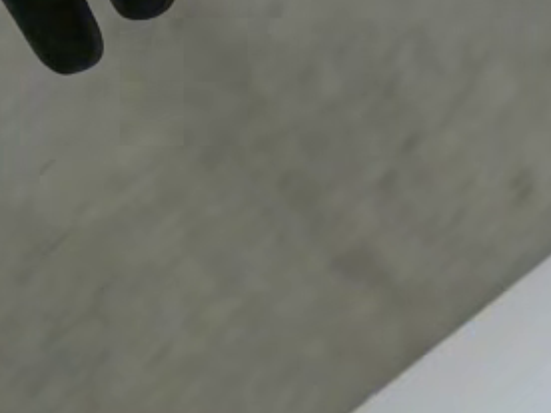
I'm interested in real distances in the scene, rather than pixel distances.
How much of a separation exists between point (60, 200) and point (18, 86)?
0.308 ft

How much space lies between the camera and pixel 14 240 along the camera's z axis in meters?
0.642

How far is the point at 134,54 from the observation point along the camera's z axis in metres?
0.668

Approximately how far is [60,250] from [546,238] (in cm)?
44.2

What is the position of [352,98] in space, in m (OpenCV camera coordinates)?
(0.070, -0.096, 0.706)

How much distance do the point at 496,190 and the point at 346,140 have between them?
0.155m

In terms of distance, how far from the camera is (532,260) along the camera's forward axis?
73.4cm

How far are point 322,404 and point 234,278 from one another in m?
0.136

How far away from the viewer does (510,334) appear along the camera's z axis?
0.615 m

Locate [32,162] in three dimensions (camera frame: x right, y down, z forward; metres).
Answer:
(-0.188, -0.034, 0.648)

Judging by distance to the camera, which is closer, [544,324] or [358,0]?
[544,324]

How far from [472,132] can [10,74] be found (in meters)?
0.399

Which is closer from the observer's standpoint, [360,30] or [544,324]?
[544,324]

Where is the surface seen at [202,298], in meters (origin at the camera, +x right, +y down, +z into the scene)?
(-0.059, 0.078, 0.670)

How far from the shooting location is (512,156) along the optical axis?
28.98 inches

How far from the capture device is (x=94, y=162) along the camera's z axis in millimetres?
657

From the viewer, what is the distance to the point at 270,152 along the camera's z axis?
0.688 meters

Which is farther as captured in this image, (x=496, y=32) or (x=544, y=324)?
(x=496, y=32)

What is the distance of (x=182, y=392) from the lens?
2.172ft

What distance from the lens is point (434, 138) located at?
2.362ft

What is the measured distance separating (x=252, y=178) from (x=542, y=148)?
286mm
